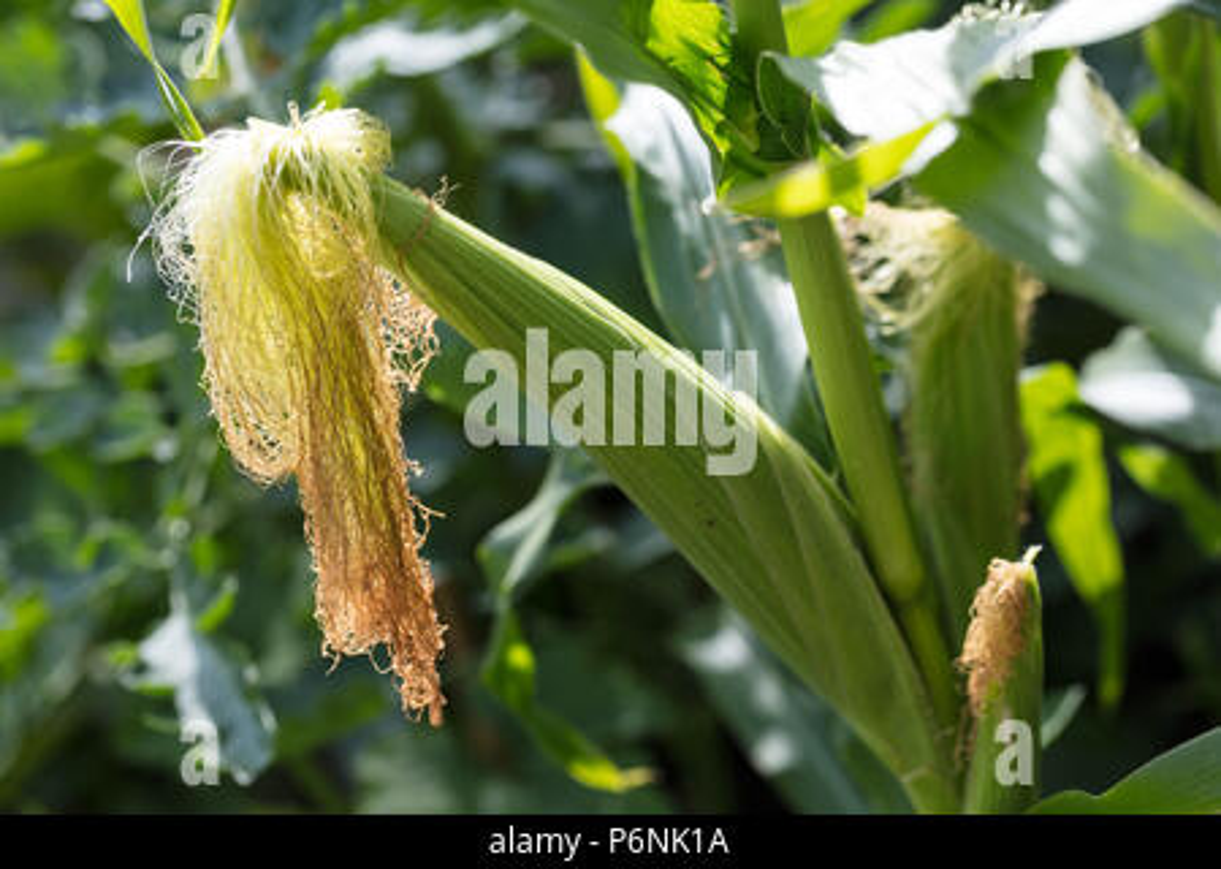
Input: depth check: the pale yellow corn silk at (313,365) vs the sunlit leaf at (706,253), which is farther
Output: sunlit leaf
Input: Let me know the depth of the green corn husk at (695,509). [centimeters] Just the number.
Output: 55.1
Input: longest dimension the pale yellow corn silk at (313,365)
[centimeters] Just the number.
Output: 16.1
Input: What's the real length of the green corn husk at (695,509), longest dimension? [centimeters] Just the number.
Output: 23.3
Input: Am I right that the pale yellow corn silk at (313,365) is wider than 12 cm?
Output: no
